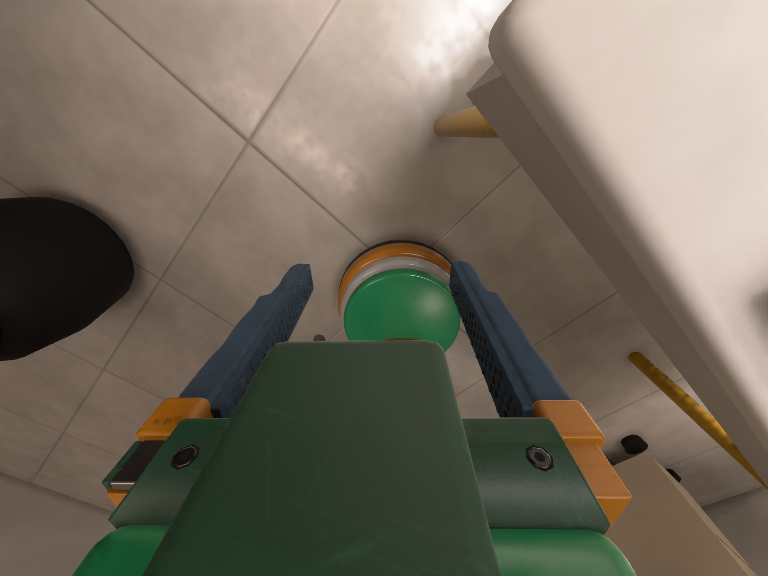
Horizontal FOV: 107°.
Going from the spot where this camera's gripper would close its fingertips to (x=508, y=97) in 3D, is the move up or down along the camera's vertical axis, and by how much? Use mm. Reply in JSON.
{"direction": "up", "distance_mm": 97}

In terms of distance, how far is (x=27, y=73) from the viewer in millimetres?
736

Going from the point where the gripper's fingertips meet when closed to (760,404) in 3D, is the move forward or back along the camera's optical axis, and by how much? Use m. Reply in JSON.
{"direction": "forward", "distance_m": 0.026}

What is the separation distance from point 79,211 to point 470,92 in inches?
46.99

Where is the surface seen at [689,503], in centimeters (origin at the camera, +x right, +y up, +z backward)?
(120.4, -84.9, -112.5)

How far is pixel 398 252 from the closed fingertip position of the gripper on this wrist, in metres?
0.678

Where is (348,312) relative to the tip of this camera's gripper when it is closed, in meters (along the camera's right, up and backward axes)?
(-0.101, -0.079, -0.662)

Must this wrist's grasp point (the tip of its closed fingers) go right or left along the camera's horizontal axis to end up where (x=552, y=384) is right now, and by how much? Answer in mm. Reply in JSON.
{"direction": "right", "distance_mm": 50}

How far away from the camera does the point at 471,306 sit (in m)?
0.123

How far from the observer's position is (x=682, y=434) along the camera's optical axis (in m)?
1.373

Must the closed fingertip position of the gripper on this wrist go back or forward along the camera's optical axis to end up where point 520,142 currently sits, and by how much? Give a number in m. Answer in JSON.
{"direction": "forward", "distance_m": 0.026}

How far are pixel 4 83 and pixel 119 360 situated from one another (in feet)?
3.164

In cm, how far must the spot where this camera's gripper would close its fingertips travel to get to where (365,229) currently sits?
77.3

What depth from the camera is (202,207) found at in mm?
892

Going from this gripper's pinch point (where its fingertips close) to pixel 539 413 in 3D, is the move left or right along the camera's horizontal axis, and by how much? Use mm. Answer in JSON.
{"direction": "right", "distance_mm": 42}

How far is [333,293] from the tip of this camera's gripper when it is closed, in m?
0.883

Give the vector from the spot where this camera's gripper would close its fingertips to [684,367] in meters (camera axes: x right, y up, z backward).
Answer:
(0.316, -0.090, -0.130)

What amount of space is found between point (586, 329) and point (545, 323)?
16.4 cm

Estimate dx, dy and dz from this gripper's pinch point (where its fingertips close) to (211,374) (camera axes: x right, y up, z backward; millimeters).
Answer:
(-51, -34, 81)

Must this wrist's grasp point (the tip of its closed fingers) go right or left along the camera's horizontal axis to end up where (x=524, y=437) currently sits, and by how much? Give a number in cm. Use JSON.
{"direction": "right", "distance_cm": 3.0}
